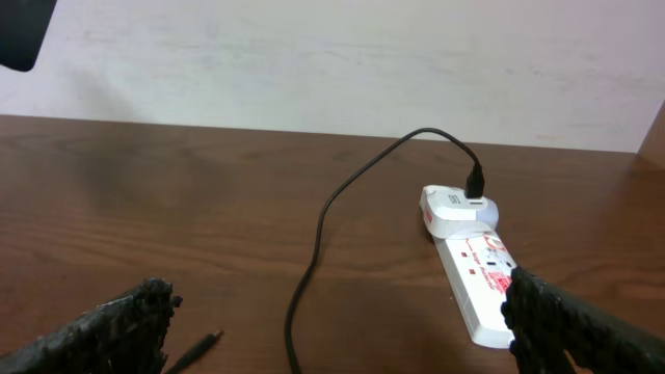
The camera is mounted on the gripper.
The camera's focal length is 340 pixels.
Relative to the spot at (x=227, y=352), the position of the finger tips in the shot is higher.
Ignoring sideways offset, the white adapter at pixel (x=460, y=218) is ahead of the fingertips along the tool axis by 224 mm.
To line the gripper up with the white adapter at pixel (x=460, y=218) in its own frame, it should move 131 mm to the right and 100 mm down.
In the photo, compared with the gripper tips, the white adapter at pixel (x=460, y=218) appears higher.
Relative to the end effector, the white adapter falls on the right.
